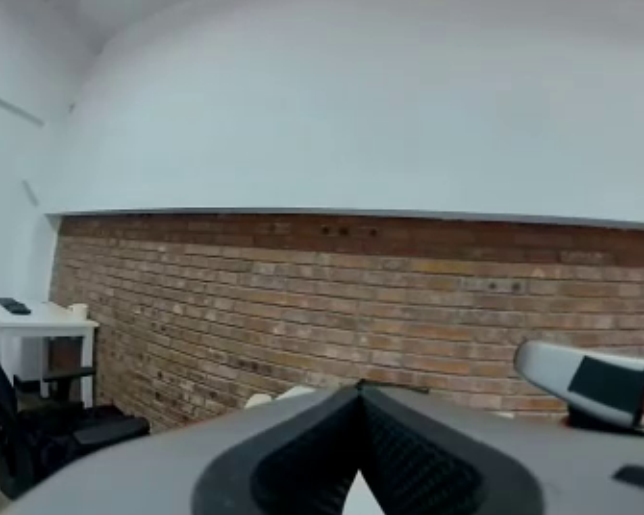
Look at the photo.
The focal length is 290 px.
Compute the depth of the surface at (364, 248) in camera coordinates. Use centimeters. Approximately 112.3 cm
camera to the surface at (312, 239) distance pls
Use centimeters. Approximately 120.8 cm
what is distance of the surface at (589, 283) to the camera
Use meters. Approximately 0.805 m
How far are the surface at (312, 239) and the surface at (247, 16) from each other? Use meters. Approximately 1.458 m
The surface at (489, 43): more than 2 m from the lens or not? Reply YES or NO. NO
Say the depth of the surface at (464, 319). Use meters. Approximately 0.954 m
